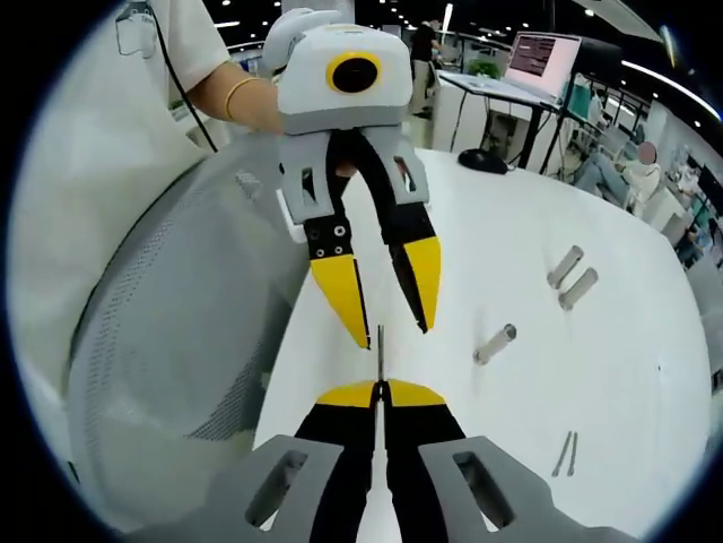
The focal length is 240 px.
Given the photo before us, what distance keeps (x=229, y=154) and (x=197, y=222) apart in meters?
0.083

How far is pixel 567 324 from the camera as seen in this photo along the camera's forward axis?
221 millimetres

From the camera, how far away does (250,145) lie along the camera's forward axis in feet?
0.735

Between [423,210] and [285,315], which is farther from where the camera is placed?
[285,315]

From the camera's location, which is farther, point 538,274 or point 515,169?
point 515,169

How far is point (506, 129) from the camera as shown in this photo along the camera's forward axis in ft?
5.882

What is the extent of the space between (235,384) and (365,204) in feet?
0.989

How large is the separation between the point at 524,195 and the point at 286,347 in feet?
1.538

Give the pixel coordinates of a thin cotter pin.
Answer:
(381,353)

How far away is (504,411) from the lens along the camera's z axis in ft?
0.568

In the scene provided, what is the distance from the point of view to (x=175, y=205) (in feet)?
0.533

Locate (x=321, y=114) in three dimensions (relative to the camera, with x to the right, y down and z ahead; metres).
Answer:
(-0.029, -0.088, 0.108)

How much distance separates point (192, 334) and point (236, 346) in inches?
2.25

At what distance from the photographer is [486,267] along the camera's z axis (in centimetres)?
27.4

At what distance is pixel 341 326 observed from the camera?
232 millimetres

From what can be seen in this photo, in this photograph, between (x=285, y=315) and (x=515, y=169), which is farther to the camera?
(x=515, y=169)

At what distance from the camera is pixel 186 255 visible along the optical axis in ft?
0.587

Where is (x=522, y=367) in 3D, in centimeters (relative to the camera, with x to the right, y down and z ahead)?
(15.1, 9.3, 19.7)
